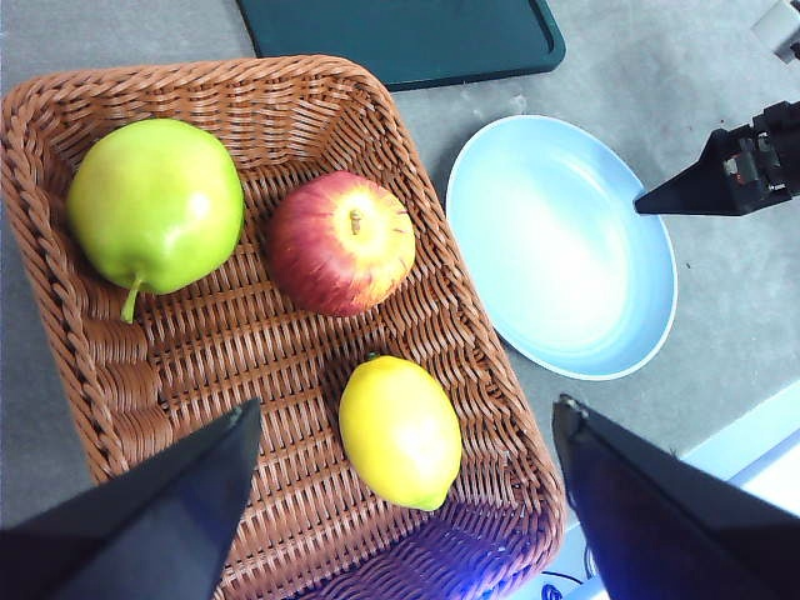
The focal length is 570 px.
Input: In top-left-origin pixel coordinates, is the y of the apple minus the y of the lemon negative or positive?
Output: Negative
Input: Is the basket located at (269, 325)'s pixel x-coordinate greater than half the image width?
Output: No
